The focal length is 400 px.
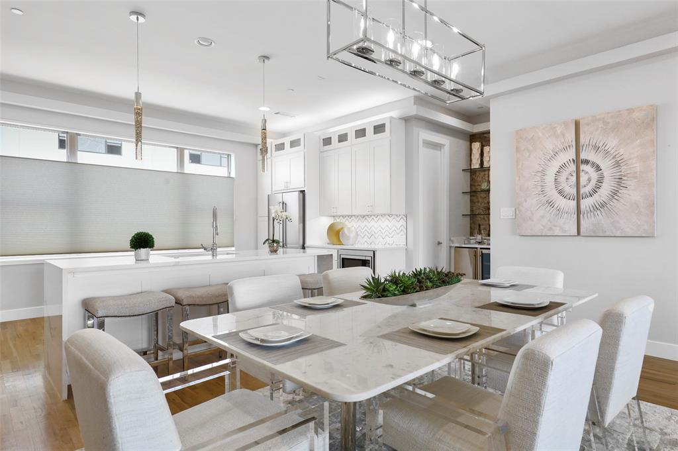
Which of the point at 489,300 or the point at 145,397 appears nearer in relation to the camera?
the point at 145,397

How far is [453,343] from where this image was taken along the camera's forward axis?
4.36 feet

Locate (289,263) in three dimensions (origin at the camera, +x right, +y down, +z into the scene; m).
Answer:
(-0.46, 0.36, 3.72)

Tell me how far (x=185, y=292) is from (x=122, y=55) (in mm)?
2560

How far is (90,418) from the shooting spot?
3.15ft

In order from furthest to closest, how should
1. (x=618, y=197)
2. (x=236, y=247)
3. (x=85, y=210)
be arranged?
(x=236, y=247), (x=85, y=210), (x=618, y=197)

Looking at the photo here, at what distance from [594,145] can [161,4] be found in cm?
380

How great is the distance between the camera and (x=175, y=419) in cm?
139

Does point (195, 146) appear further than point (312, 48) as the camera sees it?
Yes

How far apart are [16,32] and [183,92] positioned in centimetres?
173

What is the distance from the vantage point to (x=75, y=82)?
15.2 ft

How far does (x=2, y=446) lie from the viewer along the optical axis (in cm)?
202

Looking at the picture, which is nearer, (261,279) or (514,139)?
(261,279)

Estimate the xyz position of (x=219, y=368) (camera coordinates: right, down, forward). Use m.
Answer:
(-0.91, 1.09, 3.03)

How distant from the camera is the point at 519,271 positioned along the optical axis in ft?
9.46

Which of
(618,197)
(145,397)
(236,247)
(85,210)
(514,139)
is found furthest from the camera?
(236,247)

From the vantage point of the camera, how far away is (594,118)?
11.8 feet

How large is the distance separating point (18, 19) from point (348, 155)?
3659mm

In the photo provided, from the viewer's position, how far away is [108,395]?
85cm

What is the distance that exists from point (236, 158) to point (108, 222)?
87.1 inches

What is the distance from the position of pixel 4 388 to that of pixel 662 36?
18.2ft

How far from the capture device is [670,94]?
3250mm

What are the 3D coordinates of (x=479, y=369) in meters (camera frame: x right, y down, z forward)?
(0.86, 0.89, 2.45)
